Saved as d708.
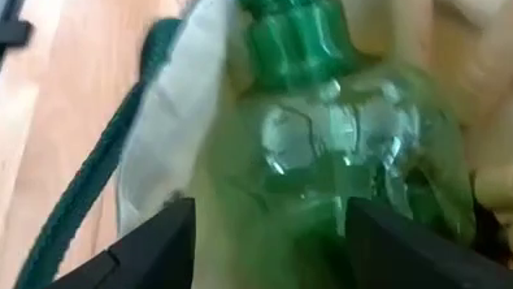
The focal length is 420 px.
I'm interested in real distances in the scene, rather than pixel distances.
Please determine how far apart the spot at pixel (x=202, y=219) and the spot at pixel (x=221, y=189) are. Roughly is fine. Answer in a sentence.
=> A straight line from the spot at pixel (x=202, y=219) to the spot at pixel (x=221, y=189) would be 1 cm long.
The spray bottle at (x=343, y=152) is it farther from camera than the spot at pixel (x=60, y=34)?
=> No
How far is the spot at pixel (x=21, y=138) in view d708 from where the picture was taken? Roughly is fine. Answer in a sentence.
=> Measured from the camera, the spot at pixel (x=21, y=138) in view d708 is 30 cm away.
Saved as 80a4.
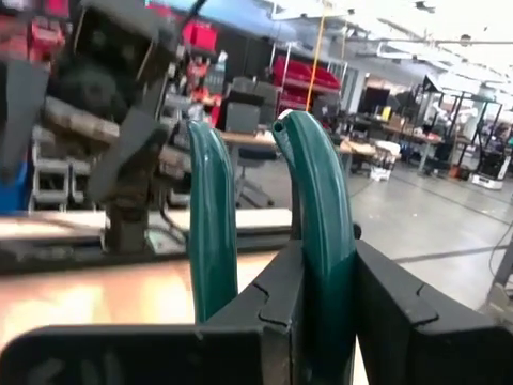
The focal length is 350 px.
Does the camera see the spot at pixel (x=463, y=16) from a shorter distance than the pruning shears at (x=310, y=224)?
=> No
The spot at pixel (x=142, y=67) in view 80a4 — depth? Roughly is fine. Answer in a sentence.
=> The camera depth at the spot at pixel (x=142, y=67) in view 80a4 is 25 cm.
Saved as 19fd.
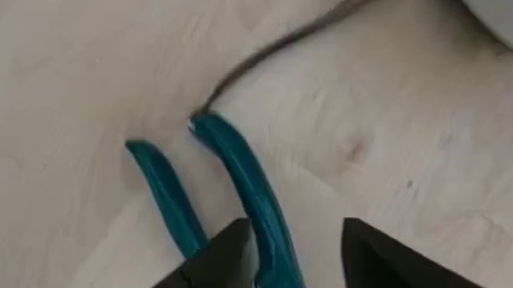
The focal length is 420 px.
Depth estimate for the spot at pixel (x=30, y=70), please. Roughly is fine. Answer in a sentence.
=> Along the camera's viewing axis, the spot at pixel (x=30, y=70) is 19 cm out.
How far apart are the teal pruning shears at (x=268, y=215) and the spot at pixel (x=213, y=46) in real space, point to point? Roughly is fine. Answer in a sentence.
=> The actual distance between the teal pruning shears at (x=268, y=215) and the spot at pixel (x=213, y=46) is close to 8 cm.
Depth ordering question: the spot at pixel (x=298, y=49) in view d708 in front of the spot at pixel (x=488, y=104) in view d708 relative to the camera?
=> Yes
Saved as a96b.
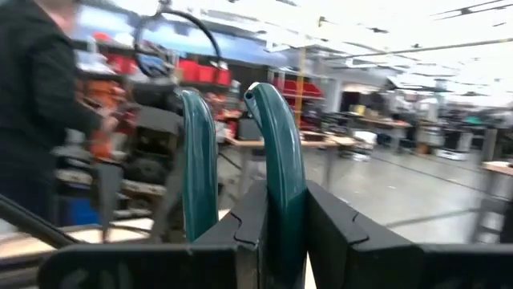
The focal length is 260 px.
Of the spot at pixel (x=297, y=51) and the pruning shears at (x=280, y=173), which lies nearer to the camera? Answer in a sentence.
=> Out of the spot at pixel (x=297, y=51) and the pruning shears at (x=280, y=173), closest to the camera is the pruning shears at (x=280, y=173).
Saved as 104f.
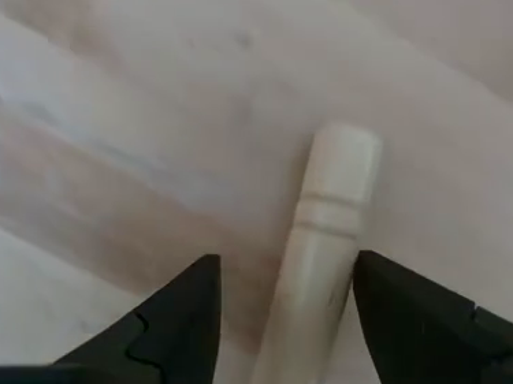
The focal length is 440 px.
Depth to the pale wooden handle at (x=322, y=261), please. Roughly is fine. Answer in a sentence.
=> The distance from the camera to the pale wooden handle at (x=322, y=261) is 10 cm.
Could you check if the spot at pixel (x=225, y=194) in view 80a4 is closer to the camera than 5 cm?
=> No
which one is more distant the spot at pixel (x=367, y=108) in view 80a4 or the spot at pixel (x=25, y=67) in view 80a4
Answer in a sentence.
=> Of the pair the spot at pixel (x=367, y=108) in view 80a4 and the spot at pixel (x=25, y=67) in view 80a4, the one farther out is the spot at pixel (x=367, y=108) in view 80a4.
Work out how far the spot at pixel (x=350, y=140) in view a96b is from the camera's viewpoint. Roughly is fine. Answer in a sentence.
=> Relative to the camera, the spot at pixel (x=350, y=140) in view a96b sits at a depth of 303 cm.
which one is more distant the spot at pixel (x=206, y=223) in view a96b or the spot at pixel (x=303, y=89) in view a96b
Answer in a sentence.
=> Between the spot at pixel (x=206, y=223) in view a96b and the spot at pixel (x=303, y=89) in view a96b, the greater distance from the camera belongs to the spot at pixel (x=303, y=89) in view a96b.
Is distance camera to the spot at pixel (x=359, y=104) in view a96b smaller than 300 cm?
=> No
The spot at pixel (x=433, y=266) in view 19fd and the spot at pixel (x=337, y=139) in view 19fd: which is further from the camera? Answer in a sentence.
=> Given the spot at pixel (x=433, y=266) in view 19fd and the spot at pixel (x=337, y=139) in view 19fd, the farther one from the lens is the spot at pixel (x=337, y=139) in view 19fd.
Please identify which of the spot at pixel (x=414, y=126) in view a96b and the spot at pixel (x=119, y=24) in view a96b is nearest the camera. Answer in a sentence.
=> Between the spot at pixel (x=119, y=24) in view a96b and the spot at pixel (x=414, y=126) in view a96b, the nearer to the camera turns out to be the spot at pixel (x=119, y=24) in view a96b.
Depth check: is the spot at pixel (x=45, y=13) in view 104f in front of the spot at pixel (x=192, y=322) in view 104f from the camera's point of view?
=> No
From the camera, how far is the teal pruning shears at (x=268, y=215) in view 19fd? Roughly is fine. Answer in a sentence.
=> The teal pruning shears at (x=268, y=215) in view 19fd appears at a camera distance of 18 cm.
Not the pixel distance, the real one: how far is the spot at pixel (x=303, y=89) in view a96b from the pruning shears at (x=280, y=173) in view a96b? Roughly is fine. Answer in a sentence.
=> A string stretched from the spot at pixel (x=303, y=89) in view a96b to the pruning shears at (x=280, y=173) in view a96b would measure 558 cm.
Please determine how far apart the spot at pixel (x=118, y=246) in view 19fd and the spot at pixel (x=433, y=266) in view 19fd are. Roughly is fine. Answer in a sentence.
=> The estimated distance from the spot at pixel (x=433, y=266) in view 19fd to the spot at pixel (x=118, y=246) in view 19fd is 15 cm.
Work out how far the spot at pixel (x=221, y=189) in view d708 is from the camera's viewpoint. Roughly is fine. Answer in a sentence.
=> The distance between the camera and the spot at pixel (x=221, y=189) in view d708 comes out to 12 cm.
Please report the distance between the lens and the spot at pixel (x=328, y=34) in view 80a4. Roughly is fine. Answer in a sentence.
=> Along the camera's viewing axis, the spot at pixel (x=328, y=34) in view 80a4 is 529 cm out.
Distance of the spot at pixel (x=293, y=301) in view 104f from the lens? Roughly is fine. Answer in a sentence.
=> The z-distance from the camera to the spot at pixel (x=293, y=301) in view 104f is 10 cm.
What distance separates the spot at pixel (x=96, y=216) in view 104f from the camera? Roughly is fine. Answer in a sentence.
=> The distance between the camera and the spot at pixel (x=96, y=216) in view 104f comes out to 10 cm.
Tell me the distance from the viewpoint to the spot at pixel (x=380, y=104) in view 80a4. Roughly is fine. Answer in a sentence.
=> The camera depth at the spot at pixel (x=380, y=104) in view 80a4 is 540 cm.
